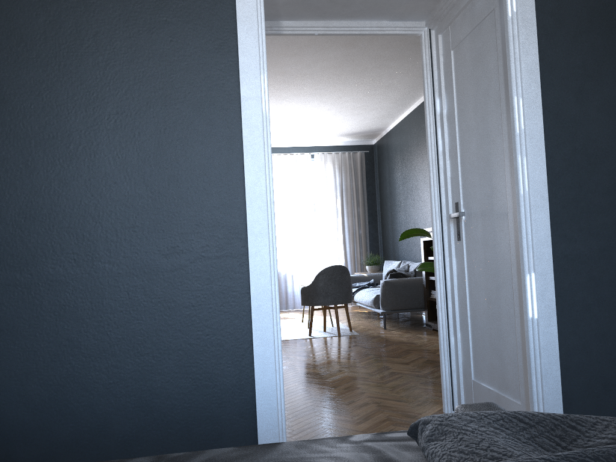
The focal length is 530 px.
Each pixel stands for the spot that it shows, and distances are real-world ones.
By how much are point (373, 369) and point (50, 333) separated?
9.42 ft

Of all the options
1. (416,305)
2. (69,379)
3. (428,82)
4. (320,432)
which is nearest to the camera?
(69,379)

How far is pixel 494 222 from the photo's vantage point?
8.19 feet

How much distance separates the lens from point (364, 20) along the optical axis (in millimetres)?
2998

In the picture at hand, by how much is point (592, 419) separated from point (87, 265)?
162cm

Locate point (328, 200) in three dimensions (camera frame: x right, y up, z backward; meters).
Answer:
(0.36, 0.71, -9.60)

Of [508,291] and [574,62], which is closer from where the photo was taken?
[574,62]

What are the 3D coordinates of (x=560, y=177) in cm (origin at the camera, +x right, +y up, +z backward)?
(101, 25, -213)

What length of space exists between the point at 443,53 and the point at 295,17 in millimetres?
845

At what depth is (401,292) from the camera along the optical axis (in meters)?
6.36

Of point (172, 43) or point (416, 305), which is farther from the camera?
point (416, 305)

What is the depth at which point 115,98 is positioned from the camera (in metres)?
1.92

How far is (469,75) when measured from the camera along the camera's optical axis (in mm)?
2681

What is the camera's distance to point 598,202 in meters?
2.14

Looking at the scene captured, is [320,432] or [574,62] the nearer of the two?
[574,62]

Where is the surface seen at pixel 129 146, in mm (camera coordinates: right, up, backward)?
(-642, 335, -1921)

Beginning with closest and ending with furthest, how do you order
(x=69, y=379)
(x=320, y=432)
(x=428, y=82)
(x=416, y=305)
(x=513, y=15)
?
(x=69, y=379) → (x=513, y=15) → (x=320, y=432) → (x=428, y=82) → (x=416, y=305)

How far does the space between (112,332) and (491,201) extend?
1.75 meters

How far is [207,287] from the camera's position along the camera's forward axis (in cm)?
194

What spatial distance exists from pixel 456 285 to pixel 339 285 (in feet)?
10.5

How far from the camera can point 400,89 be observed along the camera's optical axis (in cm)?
686

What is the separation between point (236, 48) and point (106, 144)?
59 centimetres

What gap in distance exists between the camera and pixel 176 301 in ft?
6.30
